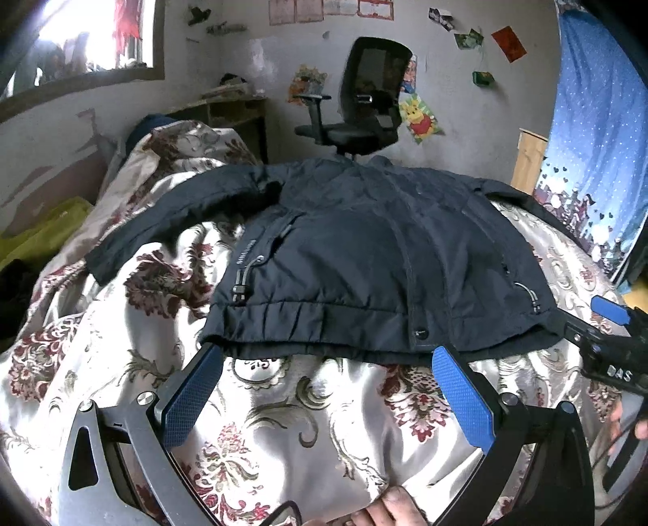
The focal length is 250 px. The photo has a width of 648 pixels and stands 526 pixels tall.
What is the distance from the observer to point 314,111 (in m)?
1.00

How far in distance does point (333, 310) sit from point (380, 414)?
0.11m

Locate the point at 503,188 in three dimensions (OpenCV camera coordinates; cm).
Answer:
(41.3, -19.2, 44.1)

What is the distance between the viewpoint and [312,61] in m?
1.38

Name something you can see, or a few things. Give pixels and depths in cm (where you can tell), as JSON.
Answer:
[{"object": "bed", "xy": [320, 441], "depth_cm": 18.2}, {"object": "snap button", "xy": [421, 333], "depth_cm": 23.6}, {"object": "dark jacket", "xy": [365, 267], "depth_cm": 25.6}, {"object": "blue curtain", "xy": [600, 142]}, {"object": "black office chair", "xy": [365, 101], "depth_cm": 94.0}, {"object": "yellow-green cloth", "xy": [45, 231]}]

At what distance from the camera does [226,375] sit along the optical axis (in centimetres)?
19.7

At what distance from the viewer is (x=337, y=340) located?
21.1 cm

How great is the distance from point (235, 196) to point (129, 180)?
15.50 inches

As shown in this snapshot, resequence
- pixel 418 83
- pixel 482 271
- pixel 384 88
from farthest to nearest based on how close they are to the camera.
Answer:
1. pixel 418 83
2. pixel 384 88
3. pixel 482 271

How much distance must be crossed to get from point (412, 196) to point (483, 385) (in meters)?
0.43

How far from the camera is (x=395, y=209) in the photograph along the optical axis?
1.308 feet

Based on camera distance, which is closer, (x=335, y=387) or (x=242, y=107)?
(x=335, y=387)

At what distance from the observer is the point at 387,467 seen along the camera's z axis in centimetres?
16.9

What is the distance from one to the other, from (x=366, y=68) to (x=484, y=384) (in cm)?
122.4

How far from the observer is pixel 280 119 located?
5.554 feet

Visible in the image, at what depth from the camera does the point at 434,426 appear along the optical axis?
190 millimetres

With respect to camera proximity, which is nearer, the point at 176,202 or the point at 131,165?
the point at 176,202

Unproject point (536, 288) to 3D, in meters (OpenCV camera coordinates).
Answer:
(0.332, 0.026, 0.282)
